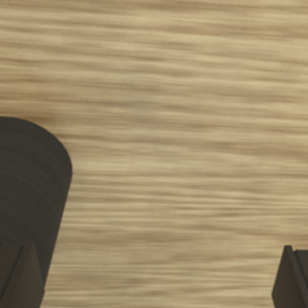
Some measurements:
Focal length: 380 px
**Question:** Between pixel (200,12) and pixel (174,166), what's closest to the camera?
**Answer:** pixel (200,12)

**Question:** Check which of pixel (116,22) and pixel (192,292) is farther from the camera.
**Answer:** pixel (192,292)

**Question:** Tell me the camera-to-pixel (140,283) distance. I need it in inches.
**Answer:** 11.4

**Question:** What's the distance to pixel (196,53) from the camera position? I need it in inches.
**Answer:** 7.5

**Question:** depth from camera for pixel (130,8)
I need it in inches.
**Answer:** 7.0

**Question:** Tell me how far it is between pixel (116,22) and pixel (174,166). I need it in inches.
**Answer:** 3.5

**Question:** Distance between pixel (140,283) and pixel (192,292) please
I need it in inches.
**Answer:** 1.7

